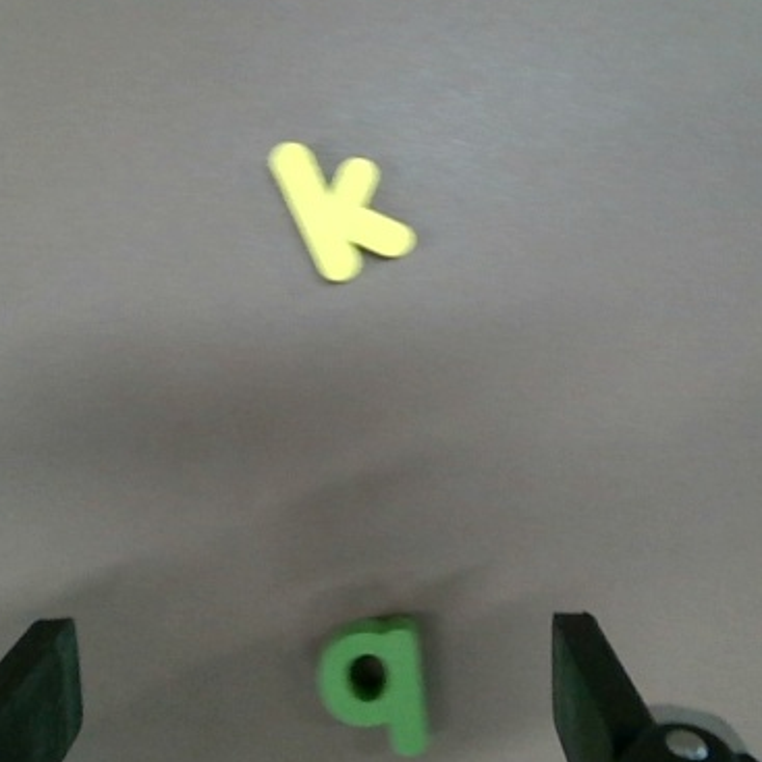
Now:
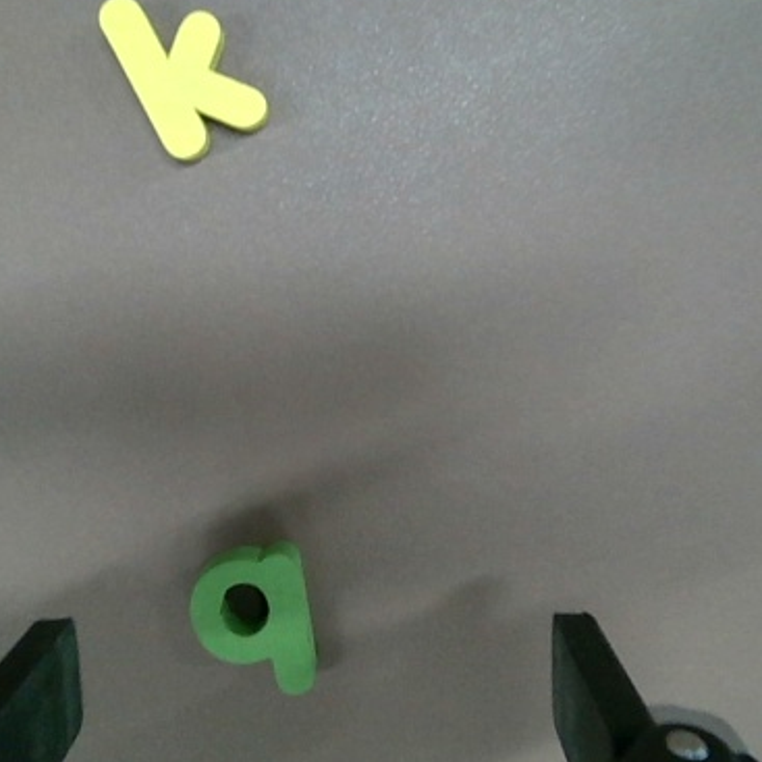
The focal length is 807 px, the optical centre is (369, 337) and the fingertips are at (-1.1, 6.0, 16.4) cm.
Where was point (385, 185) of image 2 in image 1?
[503, 302]
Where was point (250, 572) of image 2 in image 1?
[373, 643]
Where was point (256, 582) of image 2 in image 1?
[378, 653]
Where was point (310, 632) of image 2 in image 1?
[424, 699]
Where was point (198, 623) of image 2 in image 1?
[323, 689]
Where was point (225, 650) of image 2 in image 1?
[346, 714]
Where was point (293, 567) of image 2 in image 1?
[412, 640]
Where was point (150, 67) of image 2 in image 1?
[311, 202]
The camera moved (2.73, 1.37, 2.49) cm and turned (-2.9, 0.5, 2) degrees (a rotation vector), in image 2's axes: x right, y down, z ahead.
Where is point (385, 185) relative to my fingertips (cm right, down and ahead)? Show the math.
Same point in image 1: (503, 302)
Lens distortion: small
With the camera's turn undone = (503, 302) rotated by (2.9, -0.5, -2) degrees = (494, 256)
Parallax in x = 494 - 385 = 109 px
Pixels from centre = 494 - 369 = 125 px
Depth = (focal length * move right - pixels from centre * move ahead) / parallax = (807 * 2.73 - 125 * 2.49) / 109 = (2203.11 - 311.25) / 109 = 1891.86 / 109 = 17.4 cm
Right of the camera = (x - centre x) * depth / focal length = (385 - 369) * 17.4 / 807 = 0.3 cm
Down from the camera = (y - centre y) * depth / focal length = (185 - 337) * 17.4 / 807 = -3.3 cm
From the fingertips = (right, down, depth) - fingertips = (0.3, -3.3, 17.4) - (-1.1, 6.0, 16.4) = (1.4, -9.3, 1.0) cm
Between the fingers? no
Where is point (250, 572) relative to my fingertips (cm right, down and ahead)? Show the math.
Same point in image 1: (373, 643)
Lens distortion: small
With the camera's turn undone = (373, 643) rotated by (2.9, -0.5, -2) degrees = (376, 597)
Parallax in x = 376 - 250 = 126 px
Pixels from centre = 376 - 369 = 7 px
Depth = (focal length * move right - pixels from centre * move ahead) / parallax = (807 * 2.73 - 7 * 2.49) / 126 = (2203.11 - 17.43) / 126 = 2185.68 / 126 = 17.3 cm
Right of the camera = (x - centre x) * depth / focal length = (250 - 369) * 17.3 / 807 = -2.6 cm
Down from the camera = (y - centre y) * depth / focal length = (572 - 337) * 17.3 / 807 = 5.0 cm
From the fingertips = (right, down, depth) - fingertips = (-2.6, 5.0, 17.3) - (-1.1, 6.0, 16.4) = (-1.5, -1.0, 0.9) cm
Between the fingers? maybe
